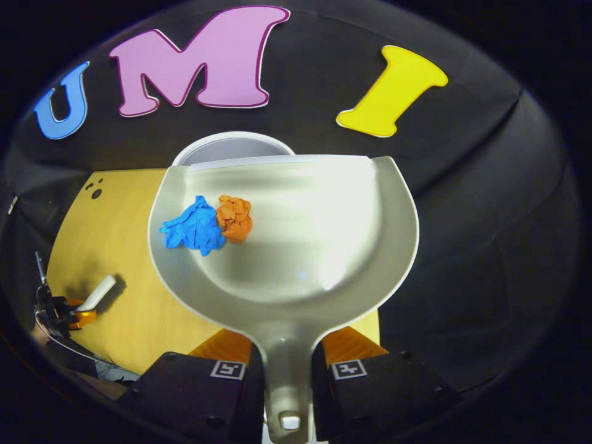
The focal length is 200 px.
- lens-to-spot at <353, 300> distance: 129 mm
- the spot at <134, 184> z-depth: 499 mm
- 3D dist the spot at <248, 101> to the spot at <286, 220>: 317 mm
- sensor-to-spot at <287, 142> distance: 440 mm
